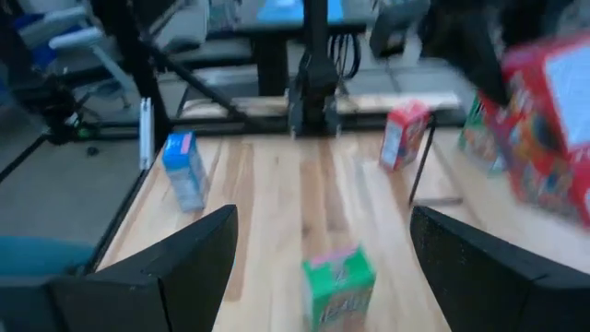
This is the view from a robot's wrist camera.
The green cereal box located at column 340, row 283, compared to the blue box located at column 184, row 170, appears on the right side in the image.
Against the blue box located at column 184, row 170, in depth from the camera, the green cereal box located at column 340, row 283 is closer.
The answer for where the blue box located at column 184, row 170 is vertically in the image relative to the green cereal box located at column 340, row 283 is up.
